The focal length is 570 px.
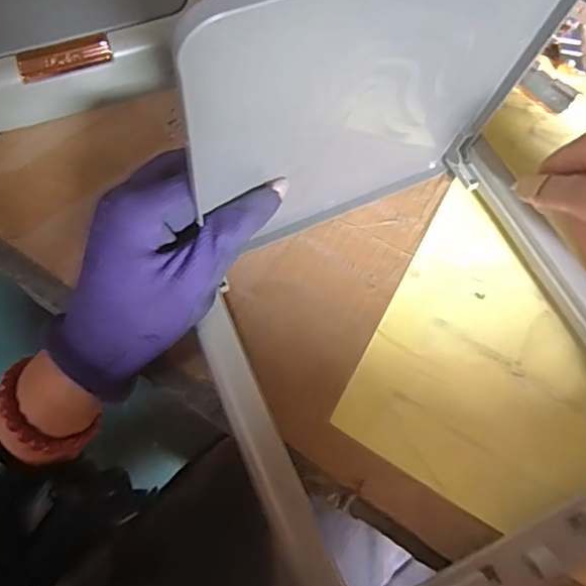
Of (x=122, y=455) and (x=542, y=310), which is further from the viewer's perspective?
(x=122, y=455)

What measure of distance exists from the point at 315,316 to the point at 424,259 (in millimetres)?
77

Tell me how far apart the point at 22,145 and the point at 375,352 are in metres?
0.266

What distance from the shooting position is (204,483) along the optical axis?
17.68 inches

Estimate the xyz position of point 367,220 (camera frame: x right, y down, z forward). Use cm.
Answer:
(4.7, -4.9, 37.1)

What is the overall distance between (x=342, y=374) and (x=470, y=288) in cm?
9.6

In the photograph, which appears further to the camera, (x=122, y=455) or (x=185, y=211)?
(x=122, y=455)

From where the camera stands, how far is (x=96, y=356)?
0.280 meters

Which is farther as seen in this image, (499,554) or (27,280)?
(27,280)

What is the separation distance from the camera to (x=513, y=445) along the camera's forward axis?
1.096 ft

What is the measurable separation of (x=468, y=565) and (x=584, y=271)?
0.537 ft

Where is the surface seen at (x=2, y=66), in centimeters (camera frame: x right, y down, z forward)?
(-18.3, -14.2, 32.8)

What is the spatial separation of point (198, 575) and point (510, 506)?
212 mm

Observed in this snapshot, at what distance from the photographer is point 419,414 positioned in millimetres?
338

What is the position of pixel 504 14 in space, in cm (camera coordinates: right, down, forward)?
(9.0, -11.9, 23.5)

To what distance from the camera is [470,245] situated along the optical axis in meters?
0.372

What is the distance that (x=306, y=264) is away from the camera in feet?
1.183

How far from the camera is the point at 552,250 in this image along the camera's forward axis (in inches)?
13.59

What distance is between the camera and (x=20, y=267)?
347mm

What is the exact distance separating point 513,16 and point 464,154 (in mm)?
124

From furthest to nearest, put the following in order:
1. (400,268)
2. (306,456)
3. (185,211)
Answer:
(400,268) → (306,456) → (185,211)

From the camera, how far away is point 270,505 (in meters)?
0.296

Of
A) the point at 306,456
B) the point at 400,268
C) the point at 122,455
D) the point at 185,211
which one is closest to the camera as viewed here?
the point at 185,211
